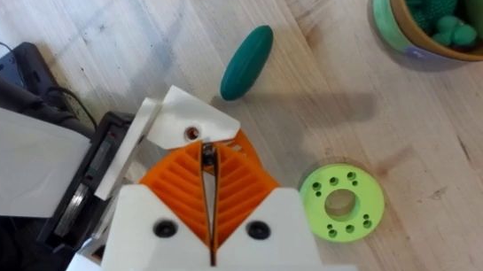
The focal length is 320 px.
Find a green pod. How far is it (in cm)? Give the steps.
Location: (248, 61)
Endpoints: (226, 100), (267, 26)
Size in pixels = sqrt((267 - 226)**2 + (100 - 26)**2) = 85 px
True size ~ 8.9 cm
Distance from the camera = focal length * true size / size in pixels = 320 * 8.9 / 85 = 33.5 cm
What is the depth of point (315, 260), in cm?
10.4
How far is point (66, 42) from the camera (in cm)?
40.8
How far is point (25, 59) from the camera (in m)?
0.409
